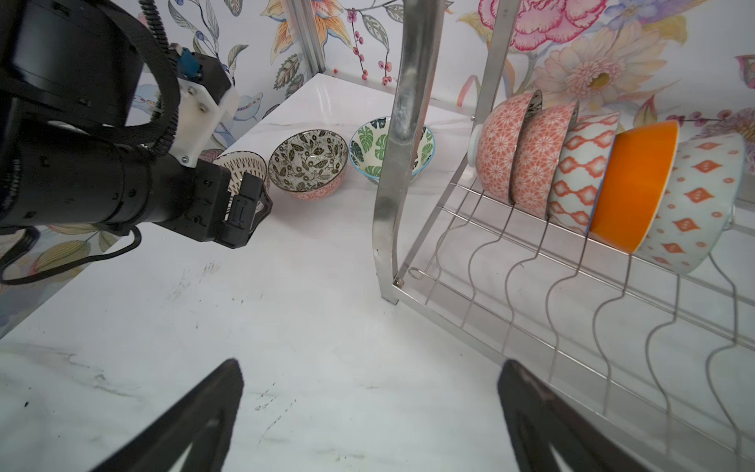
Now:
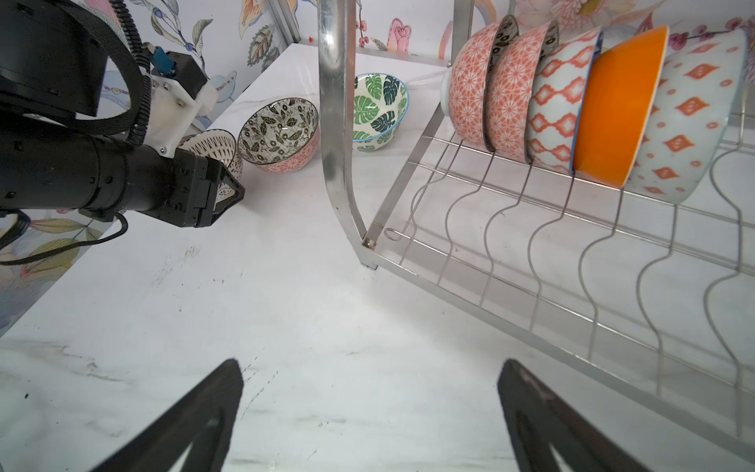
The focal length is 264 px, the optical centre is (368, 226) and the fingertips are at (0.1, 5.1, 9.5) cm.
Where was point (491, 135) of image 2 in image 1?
[514, 192]
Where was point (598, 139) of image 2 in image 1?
[614, 209]
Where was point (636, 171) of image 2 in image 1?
[646, 242]
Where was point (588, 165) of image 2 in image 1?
[603, 230]
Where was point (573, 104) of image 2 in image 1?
[595, 178]
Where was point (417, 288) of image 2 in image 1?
[439, 328]
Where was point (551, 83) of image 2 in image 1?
[575, 157]
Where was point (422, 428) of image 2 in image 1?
[437, 469]
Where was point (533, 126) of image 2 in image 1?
[556, 190]
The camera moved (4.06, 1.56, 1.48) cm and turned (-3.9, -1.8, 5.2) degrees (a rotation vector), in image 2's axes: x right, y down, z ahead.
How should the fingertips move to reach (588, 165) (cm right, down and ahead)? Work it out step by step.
Match in image 1: (603, 230)
Lens distortion: small
With the camera's turn undone = (603, 230) rotated by (3.9, 1.8, -5.2) degrees = (618, 189)
Disparity in x = 618 - 588 = 30 px
Pixels from centre = 618 - 368 = 250 px
Depth = (focal length * move right - pixels from centre * move ahead) / disparity = (264 * 4.06 - 250 * 1.48) / 30 = (1071.84 - 370) / 30 = 701.84 / 30 = 23.4 cm
Right of the camera ~ 19.6 cm
Down from the camera ~ -5.0 cm
From the fingertips = (right, down, depth) - fingertips = (19.6, -5.0, 23.4) - (0.1, 5.1, 9.5) = (19.5, -10.1, 13.9) cm
If I closed now, would that point be between the fingertips? no
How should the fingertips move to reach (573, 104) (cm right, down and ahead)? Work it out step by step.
Match in image 1: (595, 178)
Lens distortion: small
With the camera's turn undone = (595, 178) rotated by (3.9, 1.8, -5.2) degrees = (608, 136)
Disparity in x = 608 - 573 = 35 px
Pixels from centre = 608 - 368 = 240 px
Depth = (focal length * move right - pixels from centre * move ahead) / disparity = (264 * 4.06 - 240 * 1.48) / 35 = (1071.84 - 355.2) / 35 = 716.64 / 35 = 20.5 cm
Right of the camera ~ 16.0 cm
Down from the camera ~ -8.8 cm
From the fingertips = (right, down, depth) - fingertips = (16.0, -8.8, 20.5) - (0.1, 5.1, 9.5) = (15.9, -13.9, 11.0) cm
If I closed now, would that point be between the fingertips? no
